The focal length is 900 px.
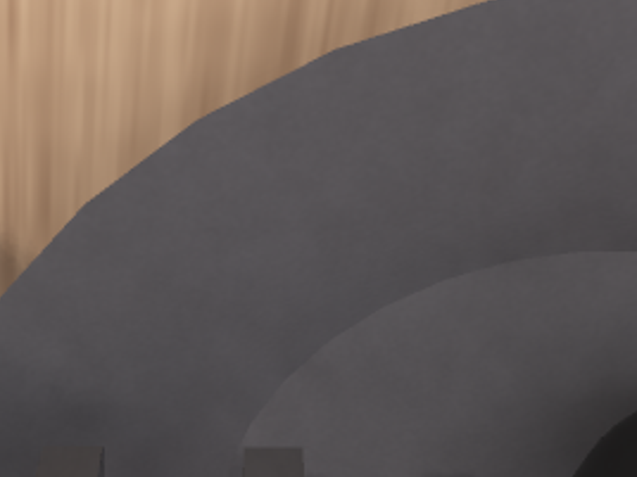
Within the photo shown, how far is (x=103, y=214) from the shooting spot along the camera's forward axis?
0.272 feet

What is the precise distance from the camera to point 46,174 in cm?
9.7

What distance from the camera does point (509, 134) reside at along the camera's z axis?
84 mm

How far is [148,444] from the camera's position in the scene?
105mm

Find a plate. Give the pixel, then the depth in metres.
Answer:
(505, 309), 0.105 metres
